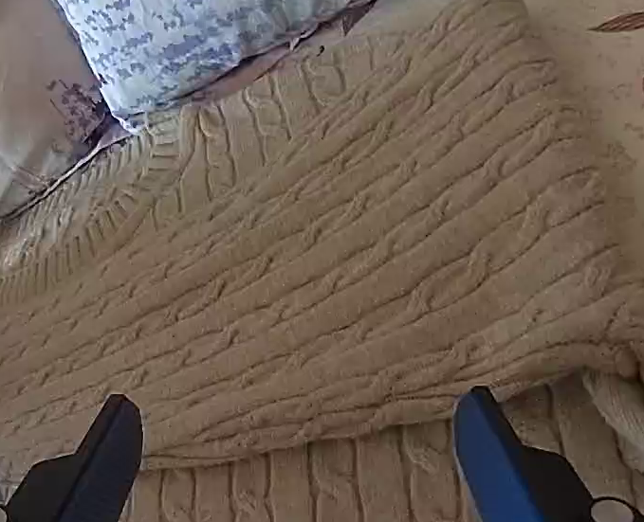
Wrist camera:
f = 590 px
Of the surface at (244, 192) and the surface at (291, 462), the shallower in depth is the surface at (291, 462).
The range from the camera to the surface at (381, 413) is 0.151 m.
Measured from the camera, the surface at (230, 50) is 0.268 m away.
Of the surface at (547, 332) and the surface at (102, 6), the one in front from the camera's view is the surface at (547, 332).
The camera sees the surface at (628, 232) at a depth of 0.148 m.
